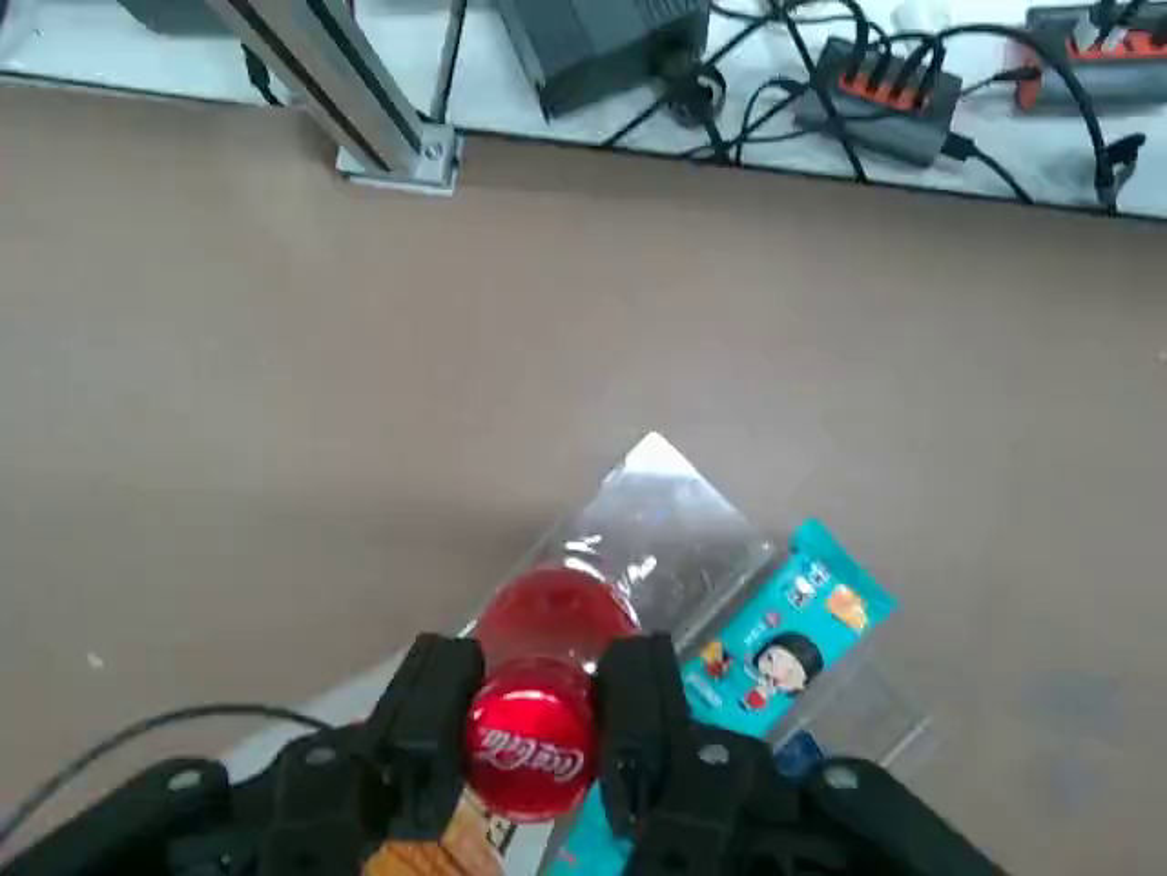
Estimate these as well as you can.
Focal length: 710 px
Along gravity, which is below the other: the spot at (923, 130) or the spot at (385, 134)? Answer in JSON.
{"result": "spot at (923, 130)"}

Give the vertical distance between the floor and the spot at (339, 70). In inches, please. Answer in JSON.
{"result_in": 4.6}

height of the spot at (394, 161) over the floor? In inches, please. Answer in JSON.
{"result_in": 0.8}

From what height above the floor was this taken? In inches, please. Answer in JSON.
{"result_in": 18.6}

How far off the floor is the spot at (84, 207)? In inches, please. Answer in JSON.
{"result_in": 0.0}

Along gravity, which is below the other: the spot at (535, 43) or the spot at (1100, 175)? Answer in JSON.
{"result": "spot at (1100, 175)"}

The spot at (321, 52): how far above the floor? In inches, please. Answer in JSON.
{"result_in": 5.4}

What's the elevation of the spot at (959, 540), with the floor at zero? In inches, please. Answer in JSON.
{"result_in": 0.0}

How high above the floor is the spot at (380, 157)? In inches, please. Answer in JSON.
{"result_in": 1.2}

